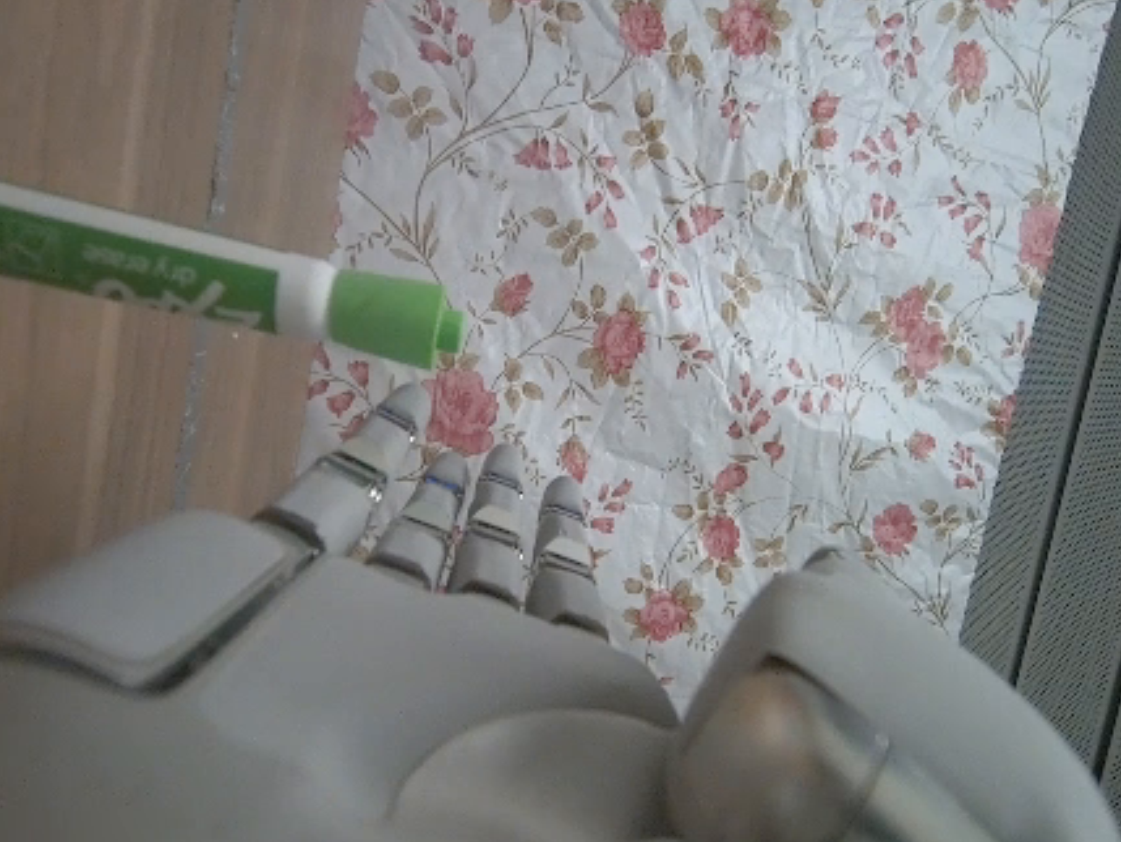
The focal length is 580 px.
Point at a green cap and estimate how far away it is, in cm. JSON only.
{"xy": [393, 320], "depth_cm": 12.3}
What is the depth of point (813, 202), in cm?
63.1
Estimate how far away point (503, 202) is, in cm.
56.7
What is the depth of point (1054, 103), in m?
0.68
